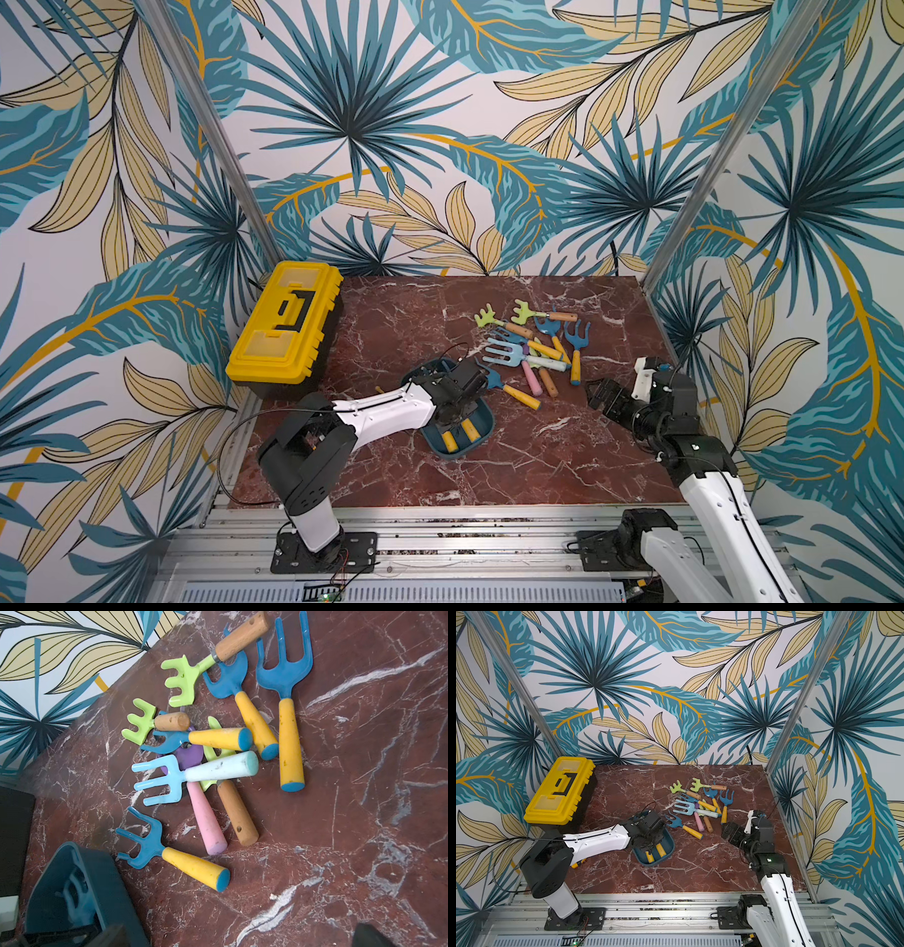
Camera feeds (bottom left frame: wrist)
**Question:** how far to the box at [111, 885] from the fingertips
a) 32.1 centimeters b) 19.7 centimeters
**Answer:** a

